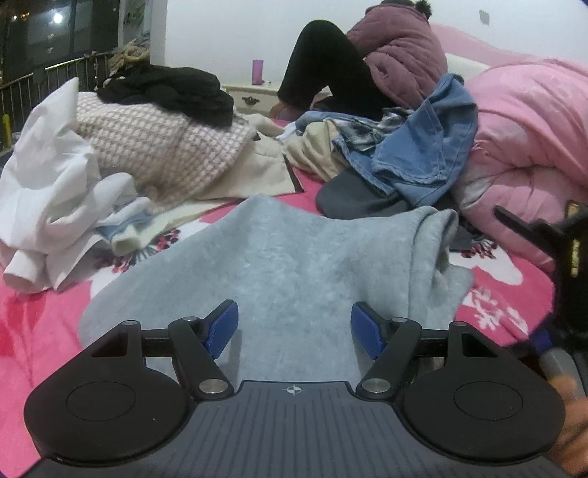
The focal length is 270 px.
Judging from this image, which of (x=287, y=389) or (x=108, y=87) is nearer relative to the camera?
(x=287, y=389)

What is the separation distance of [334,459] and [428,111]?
462 mm

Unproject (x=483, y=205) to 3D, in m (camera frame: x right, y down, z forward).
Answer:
(0.283, -0.056, 0.348)

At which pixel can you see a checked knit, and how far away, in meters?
(158,151), 0.317 meters

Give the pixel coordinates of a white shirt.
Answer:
(48, 191)

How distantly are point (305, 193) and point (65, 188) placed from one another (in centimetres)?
34.6

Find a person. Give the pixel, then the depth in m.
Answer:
(368, 63), 0.701 m

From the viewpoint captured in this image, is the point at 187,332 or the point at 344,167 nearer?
the point at 187,332

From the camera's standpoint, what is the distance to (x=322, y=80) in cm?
77.5

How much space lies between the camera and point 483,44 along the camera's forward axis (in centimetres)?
78.1

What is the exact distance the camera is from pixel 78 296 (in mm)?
226

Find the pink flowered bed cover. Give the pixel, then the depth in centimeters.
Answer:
(496, 294), 26.6 centimeters

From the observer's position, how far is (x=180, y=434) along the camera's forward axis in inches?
1.73

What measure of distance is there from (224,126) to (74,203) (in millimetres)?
240

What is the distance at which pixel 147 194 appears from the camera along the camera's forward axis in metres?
0.342

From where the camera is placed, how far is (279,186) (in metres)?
0.445

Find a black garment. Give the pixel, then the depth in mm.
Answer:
[173,92], 325 mm

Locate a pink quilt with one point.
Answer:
(533, 140)

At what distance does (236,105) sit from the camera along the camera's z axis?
145.0cm

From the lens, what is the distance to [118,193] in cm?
28.7

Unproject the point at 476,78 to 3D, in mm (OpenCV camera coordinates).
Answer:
(322, -294, 351)

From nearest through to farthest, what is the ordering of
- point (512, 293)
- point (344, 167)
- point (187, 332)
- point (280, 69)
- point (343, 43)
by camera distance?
point (187, 332) < point (512, 293) < point (344, 167) < point (343, 43) < point (280, 69)

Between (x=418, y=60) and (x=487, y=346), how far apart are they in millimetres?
876
